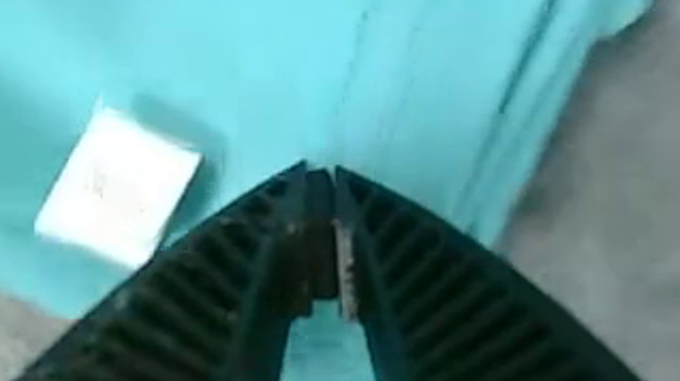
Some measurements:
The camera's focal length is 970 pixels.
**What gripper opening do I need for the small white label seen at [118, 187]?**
Around 0.7 inches.

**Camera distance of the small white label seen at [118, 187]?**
Around 5.8 inches.

